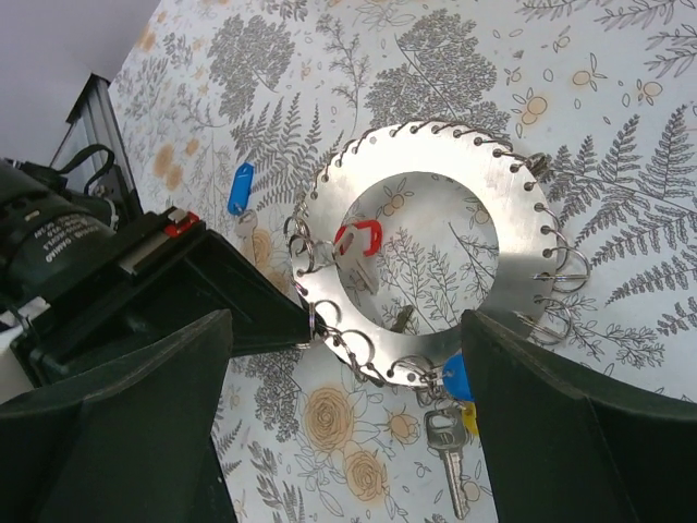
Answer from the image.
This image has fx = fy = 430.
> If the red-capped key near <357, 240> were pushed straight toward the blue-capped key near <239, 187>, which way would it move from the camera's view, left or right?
left
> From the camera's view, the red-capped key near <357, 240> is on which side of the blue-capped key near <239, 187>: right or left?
right
